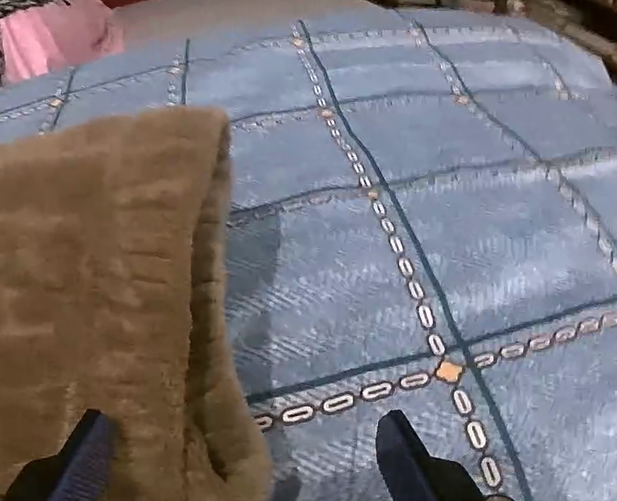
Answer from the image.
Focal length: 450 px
Does the point at column 336, row 9 or the point at column 361, row 234 sit farther from the camera?
Answer: the point at column 336, row 9
Next, the distance between the point at column 361, row 234 and the point at column 336, row 9. (in centimetres)
Answer: approx. 155.1 cm
distance from the point at column 327, row 210 to the point at column 288, row 275? (in centimetres)
Answer: approx. 5.6 cm
So how far away from us is the point at column 327, row 210 in this picture? (in centimetres)
Answer: approx. 26.2 cm
In this picture, how far from the camera is the point at column 437, row 170? (in centimetres)
Answer: approx. 29.1 cm
What's the distance from my viewpoint to the point at column 494, row 46? (in centimetres)
Answer: approx. 45.4 cm
Camera-to-point at column 374, row 217 range? (in centimetres)
Answer: approx. 25.7 cm
